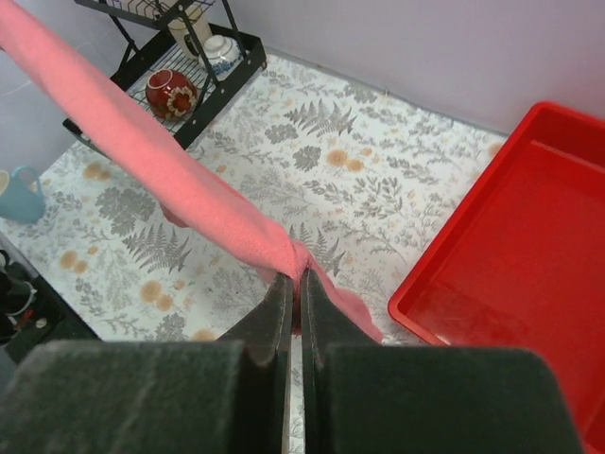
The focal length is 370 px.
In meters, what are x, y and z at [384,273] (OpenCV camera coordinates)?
(0.131, 0.069, 0.599)

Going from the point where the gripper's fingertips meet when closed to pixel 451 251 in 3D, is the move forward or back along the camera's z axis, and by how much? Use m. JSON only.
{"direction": "forward", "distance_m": 0.435}

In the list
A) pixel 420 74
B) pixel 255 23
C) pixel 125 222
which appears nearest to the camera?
pixel 420 74

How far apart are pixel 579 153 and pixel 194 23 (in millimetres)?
768

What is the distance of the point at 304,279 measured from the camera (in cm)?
13.1

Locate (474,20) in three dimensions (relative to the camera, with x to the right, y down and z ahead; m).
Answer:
(0.259, -0.318, 0.554)

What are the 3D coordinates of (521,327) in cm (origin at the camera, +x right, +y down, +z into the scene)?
(30.8, 13.6, 51.9)

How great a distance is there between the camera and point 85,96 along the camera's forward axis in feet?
0.505

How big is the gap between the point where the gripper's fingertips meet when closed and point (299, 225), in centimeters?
52.2

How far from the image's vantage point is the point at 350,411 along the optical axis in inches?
1.22

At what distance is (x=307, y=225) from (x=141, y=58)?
0.631 meters

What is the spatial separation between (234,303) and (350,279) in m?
0.198

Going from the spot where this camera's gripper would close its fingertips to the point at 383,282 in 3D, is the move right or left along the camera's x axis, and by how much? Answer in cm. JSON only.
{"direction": "right", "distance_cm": 13.0}

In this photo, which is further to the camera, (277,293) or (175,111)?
(175,111)

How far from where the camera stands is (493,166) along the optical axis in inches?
21.92

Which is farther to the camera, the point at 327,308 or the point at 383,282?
the point at 383,282

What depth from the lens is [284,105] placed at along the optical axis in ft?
2.662

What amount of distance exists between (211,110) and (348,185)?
0.353m

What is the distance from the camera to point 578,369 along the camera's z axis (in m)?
0.483

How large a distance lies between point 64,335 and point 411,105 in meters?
0.790

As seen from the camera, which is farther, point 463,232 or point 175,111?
point 175,111

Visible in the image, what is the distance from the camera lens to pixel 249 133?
2.607 ft

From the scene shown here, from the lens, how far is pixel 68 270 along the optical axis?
0.729 meters

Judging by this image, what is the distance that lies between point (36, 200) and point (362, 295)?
2.358ft

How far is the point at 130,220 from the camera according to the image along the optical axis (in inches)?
29.65

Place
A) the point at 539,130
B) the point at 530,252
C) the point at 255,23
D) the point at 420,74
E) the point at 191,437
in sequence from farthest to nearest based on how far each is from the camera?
the point at 255,23
the point at 420,74
the point at 539,130
the point at 530,252
the point at 191,437

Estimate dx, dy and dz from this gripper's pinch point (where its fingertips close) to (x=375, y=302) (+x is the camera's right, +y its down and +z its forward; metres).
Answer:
(0.116, 0.092, 0.433)
